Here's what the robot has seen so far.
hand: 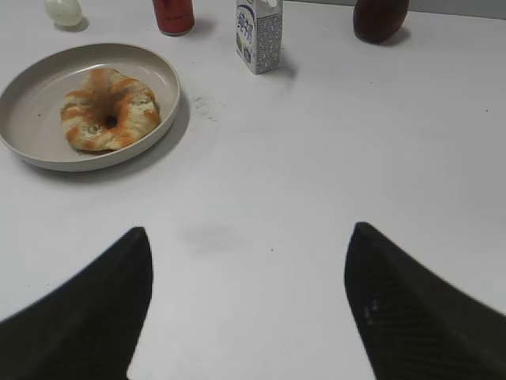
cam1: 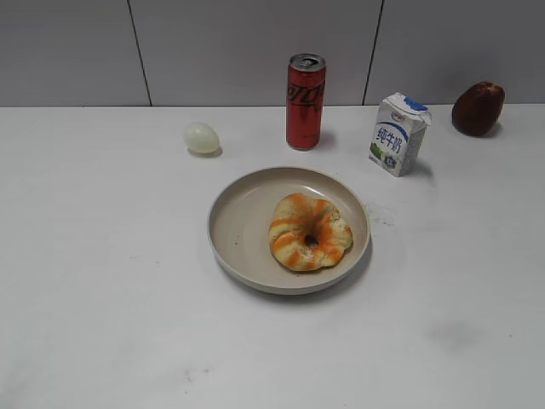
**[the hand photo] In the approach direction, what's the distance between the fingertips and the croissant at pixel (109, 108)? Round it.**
35 cm

